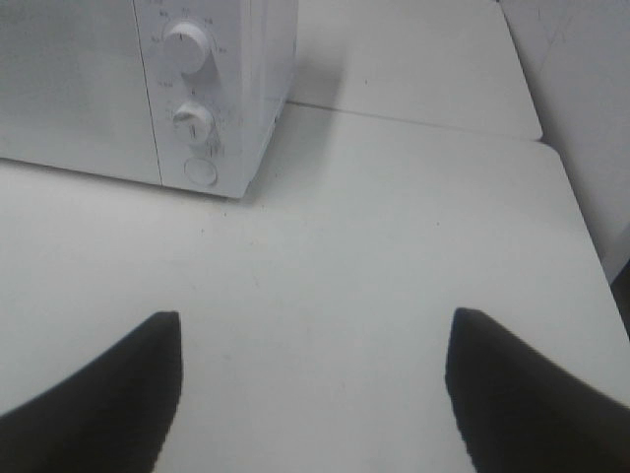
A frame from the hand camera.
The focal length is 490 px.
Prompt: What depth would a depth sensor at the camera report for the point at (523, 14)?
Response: 96.1cm.

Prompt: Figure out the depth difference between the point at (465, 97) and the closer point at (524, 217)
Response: 20.5cm.

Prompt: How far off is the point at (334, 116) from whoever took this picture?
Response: 72.3cm.

